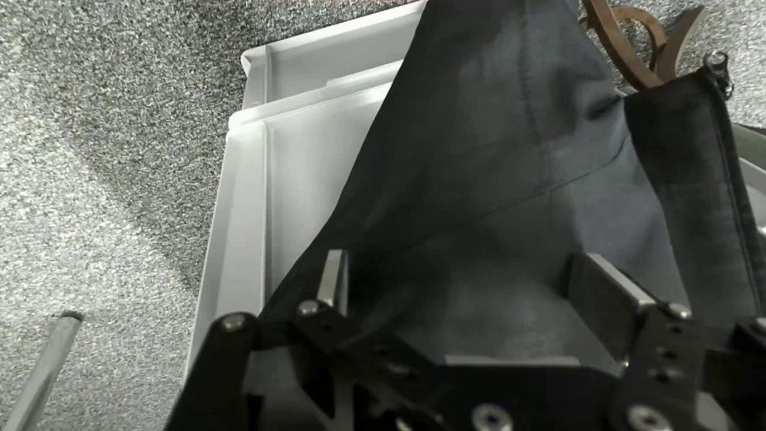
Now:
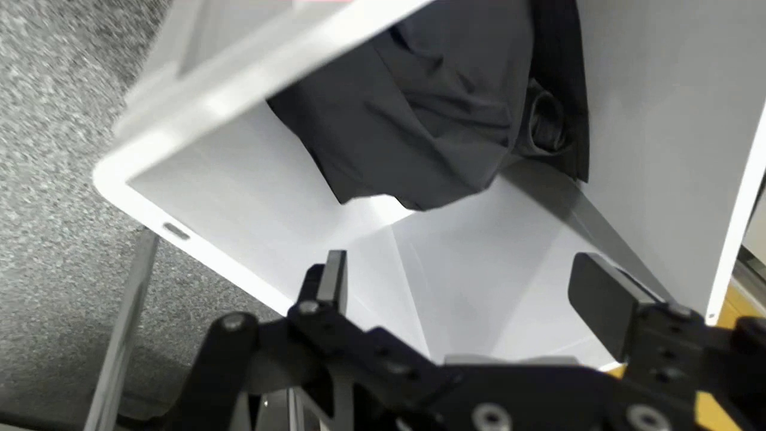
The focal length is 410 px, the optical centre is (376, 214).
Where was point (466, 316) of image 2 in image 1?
out of view
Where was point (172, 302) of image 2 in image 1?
[68, 395]
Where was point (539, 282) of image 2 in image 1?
out of view
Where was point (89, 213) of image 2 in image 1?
[2, 291]
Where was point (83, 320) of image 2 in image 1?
out of view
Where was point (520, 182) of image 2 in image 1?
hidden
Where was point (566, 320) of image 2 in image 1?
out of view
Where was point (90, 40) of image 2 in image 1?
[68, 125]
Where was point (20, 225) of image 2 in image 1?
out of view
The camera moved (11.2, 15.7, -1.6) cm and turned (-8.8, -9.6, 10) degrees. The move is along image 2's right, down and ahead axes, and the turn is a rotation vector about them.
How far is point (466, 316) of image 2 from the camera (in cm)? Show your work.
In image 1: out of view, so can't triangulate
Estimated depth ≈ 68.9 cm
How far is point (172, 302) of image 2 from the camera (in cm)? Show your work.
In image 1: (68, 395)
Lens distortion: small
Without the rotation = (68, 395) rotated by (8.8, 9.6, -10) degrees = (202, 348)
Disparity in y = 348 − 302 = 46 px
Pixels from centre = 348 − 214 = 134 px
Depth = (focal length × move down − pixels from centre × move ahead) / disparity = (410 × 15.7 − 134 × (-1.6)) / 46 = (6437 − (-214.4)) / 46 = 6651.4 / 46 = 144.6 cm
